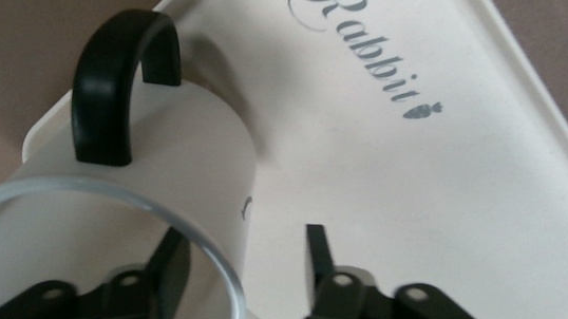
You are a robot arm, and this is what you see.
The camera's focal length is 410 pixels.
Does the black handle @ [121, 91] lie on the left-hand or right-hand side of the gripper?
left
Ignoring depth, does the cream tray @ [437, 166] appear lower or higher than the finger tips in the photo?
Higher.
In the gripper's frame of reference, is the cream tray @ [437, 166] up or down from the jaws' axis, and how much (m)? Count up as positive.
0.029
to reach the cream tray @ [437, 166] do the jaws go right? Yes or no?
Yes.
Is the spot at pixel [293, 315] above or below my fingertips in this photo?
Below.
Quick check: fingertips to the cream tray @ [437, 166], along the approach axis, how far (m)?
0.039
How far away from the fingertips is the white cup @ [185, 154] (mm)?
58
